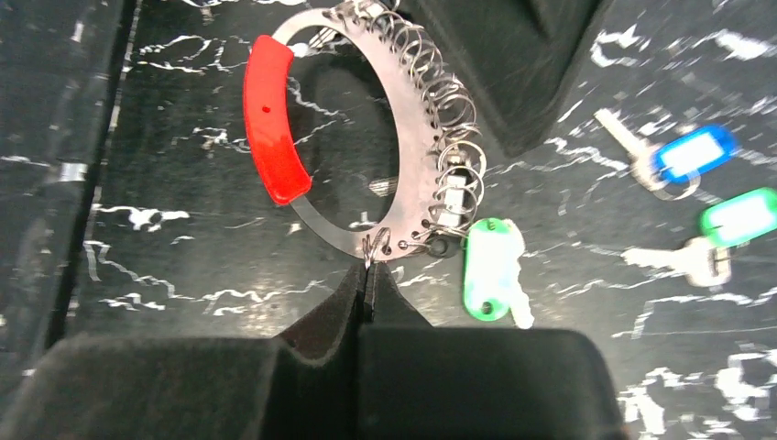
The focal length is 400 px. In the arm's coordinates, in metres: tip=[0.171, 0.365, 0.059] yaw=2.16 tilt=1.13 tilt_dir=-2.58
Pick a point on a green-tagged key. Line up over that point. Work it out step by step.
Green-tagged key: at (495, 247)
Spot straight below the gripper: (365, 283)
Offset right in the picture ≈ 0.062 m
Offset up in the picture ≈ 0.016 m
Picture right, in the arm's axes = (cos(yaw), sin(yaw)) = (cos(2.16), sin(2.16)) = (-0.556, 0.831)
Picture up, in the arm's axes = (-sin(yaw), cos(yaw)) = (-0.831, -0.556)
Move = offset right × picture right + offset up × picture up = 0.062 × (-0.556, 0.831) + 0.016 × (-0.831, -0.556) = (-0.048, 0.043) m
Target = tip + move = (0.171, 0.365) + (-0.048, 0.043) = (0.123, 0.408) m
Distance to move = √((-0.048)² + 0.043²) = 0.064 m
Lined up before moving (within 0.02 m)? 0.064 ≥ 0.02, so no
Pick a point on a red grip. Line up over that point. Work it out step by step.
Red grip: at (284, 176)
Spot straight below the gripper: (365, 283)
Offset right in the picture ≈ -0.034 m
Offset up in the picture ≈ 0.038 m
Picture right, in the arm's axes = (cos(yaw), sin(yaw)) = (cos(2.16), sin(2.16)) = (-0.556, 0.831)
Picture up, in the arm's axes = (-sin(yaw), cos(yaw)) = (-0.831, -0.556)
Move = offset right × picture right + offset up × picture up = -0.034 × (-0.556, 0.831) + 0.038 × (-0.831, -0.556) = (-0.013, -0.049) m
Target = tip + move = (0.171, 0.365) + (-0.013, -0.049) = (0.158, 0.316) m
Distance to move = √((-0.013)² + (-0.049)²) = 0.051 m
Lined up before moving (within 0.02 m)? 0.051 ≥ 0.02, so no
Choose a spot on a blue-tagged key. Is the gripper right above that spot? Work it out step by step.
Blue-tagged key: at (703, 150)
Spot straight below the gripper: (365, 283)
Offset right in the picture ≈ 0.180 m
Offset up in the picture ≈ 0.070 m
Picture right, in the arm's axes = (cos(yaw), sin(yaw)) = (cos(2.16), sin(2.16)) = (-0.556, 0.831)
Picture up, in the arm's axes = (-sin(yaw), cos(yaw)) = (-0.831, -0.556)
Move = offset right × picture right + offset up × picture up = 0.180 × (-0.556, 0.831) + 0.070 × (-0.831, -0.556) = (-0.158, 0.111) m
Target = tip + move = (0.171, 0.365) + (-0.158, 0.111) = (0.013, 0.476) m
Distance to move = √((-0.158)² + 0.111²) = 0.193 m
Lined up (within 0.02 m)? 0.193 ≥ 0.02, so no
